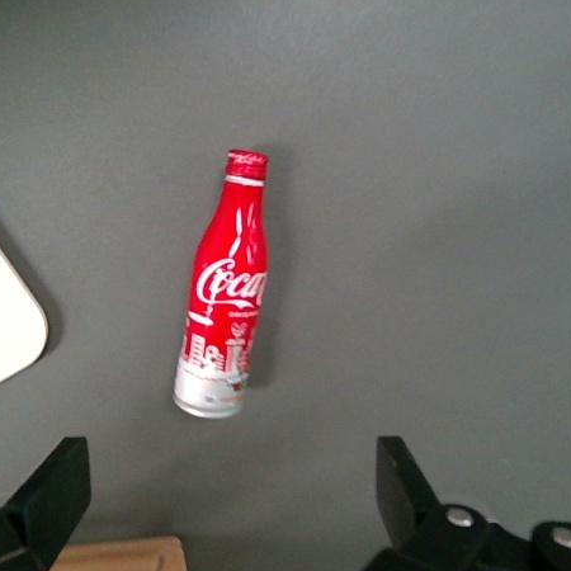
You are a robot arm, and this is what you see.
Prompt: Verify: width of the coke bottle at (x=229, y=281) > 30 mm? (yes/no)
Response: Yes

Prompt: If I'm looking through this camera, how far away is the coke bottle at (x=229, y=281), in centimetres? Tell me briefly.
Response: Looking through the camera, the coke bottle at (x=229, y=281) is about 32.1 cm away.

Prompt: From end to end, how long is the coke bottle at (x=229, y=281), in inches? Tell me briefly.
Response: From one end to the other, the coke bottle at (x=229, y=281) is roughly 7.2 in.

